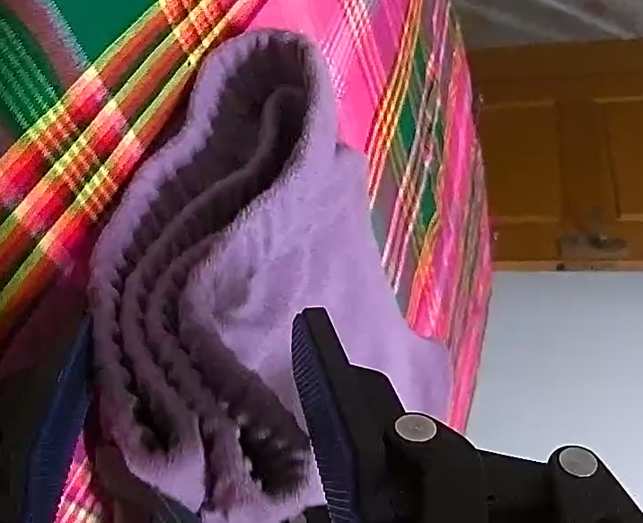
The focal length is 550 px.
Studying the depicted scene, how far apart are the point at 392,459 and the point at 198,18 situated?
139mm

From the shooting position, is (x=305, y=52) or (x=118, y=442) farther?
(x=305, y=52)

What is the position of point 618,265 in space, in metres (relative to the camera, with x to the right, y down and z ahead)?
(0.748, 0.036, 1.248)

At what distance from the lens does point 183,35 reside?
15.2 cm

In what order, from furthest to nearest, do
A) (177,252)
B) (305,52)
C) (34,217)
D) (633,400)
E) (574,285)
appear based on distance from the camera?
(574,285) > (633,400) > (305,52) > (177,252) > (34,217)

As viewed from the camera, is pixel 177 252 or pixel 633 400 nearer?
pixel 177 252

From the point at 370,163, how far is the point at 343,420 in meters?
0.234

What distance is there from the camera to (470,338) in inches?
28.53

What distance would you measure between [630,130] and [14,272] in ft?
5.809

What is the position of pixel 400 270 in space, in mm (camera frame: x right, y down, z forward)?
(53, 7, 374)

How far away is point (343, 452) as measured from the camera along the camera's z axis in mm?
87

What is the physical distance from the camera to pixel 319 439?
0.101 metres

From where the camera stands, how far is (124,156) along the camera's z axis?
0.134 m

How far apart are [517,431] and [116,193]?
4.628 feet

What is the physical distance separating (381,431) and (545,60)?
208.7 cm

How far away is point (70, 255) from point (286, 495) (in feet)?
0.272

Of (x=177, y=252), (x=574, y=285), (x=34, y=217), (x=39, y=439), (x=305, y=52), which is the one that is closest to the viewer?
(x=39, y=439)

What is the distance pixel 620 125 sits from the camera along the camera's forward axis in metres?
1.521

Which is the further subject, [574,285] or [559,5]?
[559,5]

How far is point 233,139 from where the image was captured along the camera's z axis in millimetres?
163

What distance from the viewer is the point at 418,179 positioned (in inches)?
16.14

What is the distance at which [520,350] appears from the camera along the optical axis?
58.00 inches

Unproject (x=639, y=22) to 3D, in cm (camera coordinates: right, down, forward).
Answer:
(126.8, -82.2, 172.2)
